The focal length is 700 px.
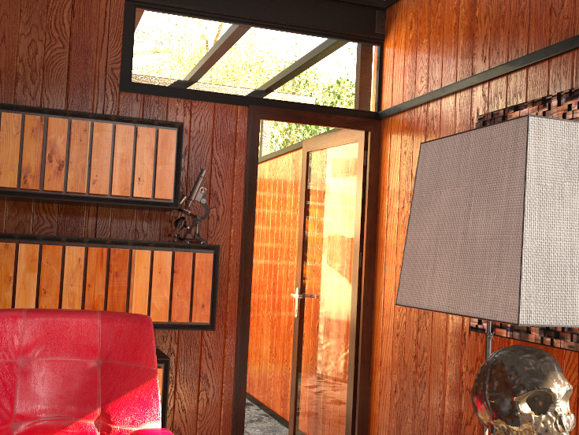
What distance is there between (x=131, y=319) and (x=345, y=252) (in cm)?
192

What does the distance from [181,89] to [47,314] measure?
1589 millimetres

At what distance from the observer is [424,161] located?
1172mm

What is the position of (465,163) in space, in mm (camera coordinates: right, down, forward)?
(262, -80, 1057)

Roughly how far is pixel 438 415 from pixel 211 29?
7.03 feet

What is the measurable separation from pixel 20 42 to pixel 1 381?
177 centimetres

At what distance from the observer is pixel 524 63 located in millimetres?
2692

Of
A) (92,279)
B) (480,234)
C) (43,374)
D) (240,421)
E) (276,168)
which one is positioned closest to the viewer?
(480,234)

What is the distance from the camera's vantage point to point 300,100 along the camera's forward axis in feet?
12.1

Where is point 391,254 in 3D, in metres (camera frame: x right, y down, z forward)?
(0.52, 0.19, 3.60)

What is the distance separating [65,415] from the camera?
2.15 meters

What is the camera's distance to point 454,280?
1038mm

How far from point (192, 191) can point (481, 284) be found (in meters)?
2.37

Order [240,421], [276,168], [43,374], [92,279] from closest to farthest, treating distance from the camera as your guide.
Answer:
[43,374]
[92,279]
[240,421]
[276,168]

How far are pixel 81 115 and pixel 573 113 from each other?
6.37 feet

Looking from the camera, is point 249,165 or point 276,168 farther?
point 276,168

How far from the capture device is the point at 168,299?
306 centimetres

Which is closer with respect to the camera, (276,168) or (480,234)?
(480,234)

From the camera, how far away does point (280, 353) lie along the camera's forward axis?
5.04 meters

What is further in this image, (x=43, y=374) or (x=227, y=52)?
(x=227, y=52)

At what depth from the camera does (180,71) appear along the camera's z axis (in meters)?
3.46

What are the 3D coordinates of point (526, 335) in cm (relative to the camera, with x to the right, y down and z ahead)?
(83, 41, 250)

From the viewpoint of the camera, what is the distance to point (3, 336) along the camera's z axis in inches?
82.2
